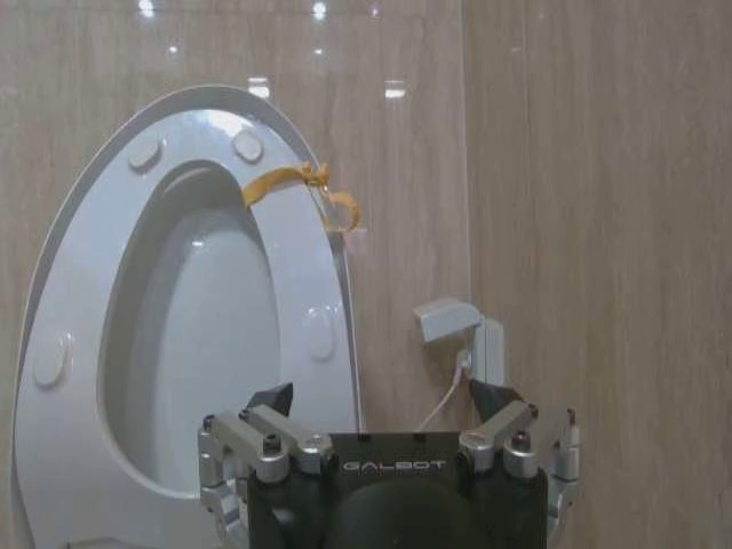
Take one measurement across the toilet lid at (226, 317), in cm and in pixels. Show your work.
Real size ≈ 36.5 cm
Edge pixels: (26, 317), (349, 317)
Size in the image = 349 − 26 = 323 px
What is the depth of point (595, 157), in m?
0.41
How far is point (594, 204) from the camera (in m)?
0.41
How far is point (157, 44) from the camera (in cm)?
72.7
